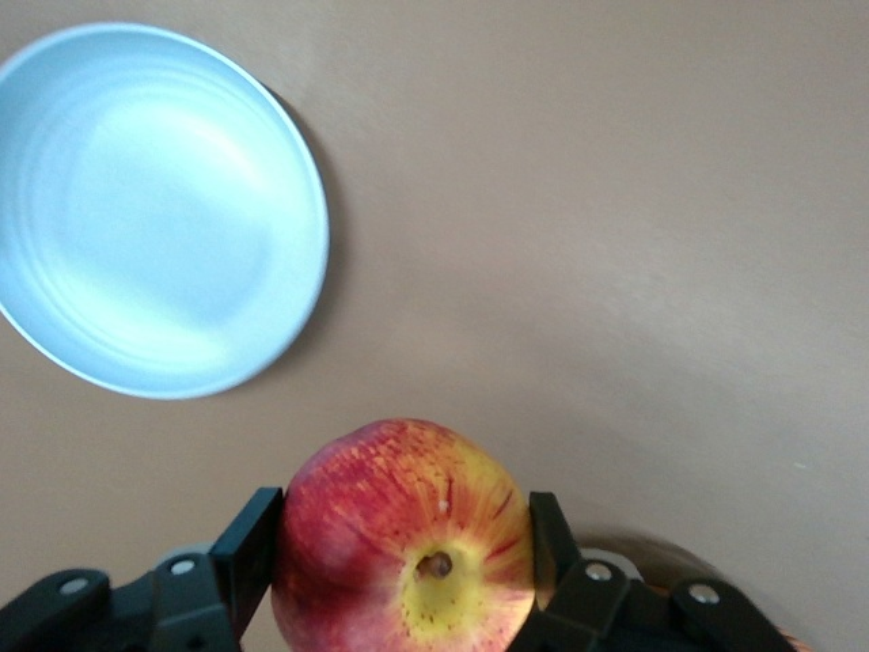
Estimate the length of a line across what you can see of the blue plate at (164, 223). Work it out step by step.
Physical size ≈ 19.8 cm
Edge pixels: (164, 31), (164, 397)
Size in the image = 397 - 31 = 366 px
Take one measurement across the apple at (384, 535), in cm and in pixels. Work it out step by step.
Physical size ≈ 6.4 cm
Edge pixels: (279, 535), (531, 535)
Size in the image = 531 - 279 = 252 px
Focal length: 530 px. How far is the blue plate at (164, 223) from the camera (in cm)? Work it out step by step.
Depth = focal length × physical size / size in the image = 530 × 19.8 / 366 = 28.7 cm
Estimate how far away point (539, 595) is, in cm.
12.8
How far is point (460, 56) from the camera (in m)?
0.289
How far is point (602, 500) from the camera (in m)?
0.357
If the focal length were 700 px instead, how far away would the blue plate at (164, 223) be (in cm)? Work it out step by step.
Depth = focal length × physical size / size in the image = 700 × 19.8 / 366 = 37.9 cm
